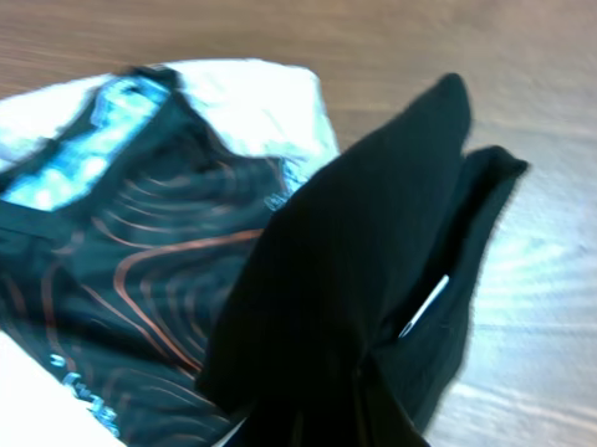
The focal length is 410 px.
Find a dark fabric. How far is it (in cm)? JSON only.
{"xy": [101, 277], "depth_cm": 23.7}
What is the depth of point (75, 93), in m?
0.279
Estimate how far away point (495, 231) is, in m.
0.327
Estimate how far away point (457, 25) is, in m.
0.352
